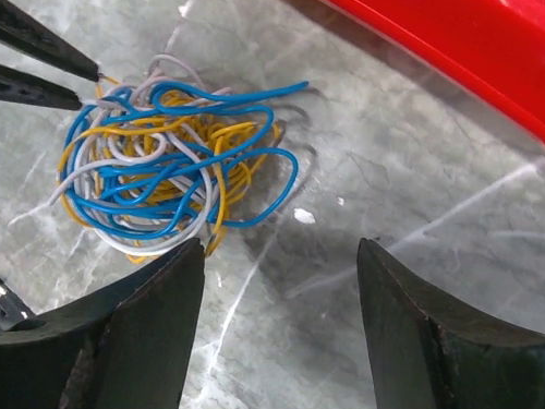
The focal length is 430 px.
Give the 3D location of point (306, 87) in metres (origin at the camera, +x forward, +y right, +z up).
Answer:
(0.151, 0.012, 0.041)

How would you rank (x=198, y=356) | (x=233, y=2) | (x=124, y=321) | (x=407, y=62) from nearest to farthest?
(x=124, y=321)
(x=407, y=62)
(x=233, y=2)
(x=198, y=356)

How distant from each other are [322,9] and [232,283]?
10.9 centimetres

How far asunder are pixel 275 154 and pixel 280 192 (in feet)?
0.047

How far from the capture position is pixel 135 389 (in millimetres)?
89

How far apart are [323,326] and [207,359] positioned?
5.6 cm

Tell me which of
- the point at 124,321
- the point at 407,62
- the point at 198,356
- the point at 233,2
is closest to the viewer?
the point at 124,321

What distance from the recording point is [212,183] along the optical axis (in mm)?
141

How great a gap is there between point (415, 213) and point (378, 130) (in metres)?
0.031

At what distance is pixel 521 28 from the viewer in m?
0.086

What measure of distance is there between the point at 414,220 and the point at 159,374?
0.300 ft

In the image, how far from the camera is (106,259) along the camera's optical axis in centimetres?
20.1

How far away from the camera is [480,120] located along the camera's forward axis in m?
0.130

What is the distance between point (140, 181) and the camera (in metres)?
0.138

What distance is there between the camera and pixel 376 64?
0.460 ft

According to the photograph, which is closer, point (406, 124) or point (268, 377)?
point (406, 124)

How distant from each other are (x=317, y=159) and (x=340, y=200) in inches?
0.65

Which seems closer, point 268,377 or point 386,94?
point 386,94

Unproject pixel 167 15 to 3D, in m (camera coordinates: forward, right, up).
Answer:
(0.170, -0.042, 0.075)

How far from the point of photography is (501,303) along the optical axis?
13.5 cm

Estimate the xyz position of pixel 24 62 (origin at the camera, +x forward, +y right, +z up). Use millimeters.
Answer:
(204, -116, 67)

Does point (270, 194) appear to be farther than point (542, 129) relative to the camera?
Yes

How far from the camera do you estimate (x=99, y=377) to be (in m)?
0.074
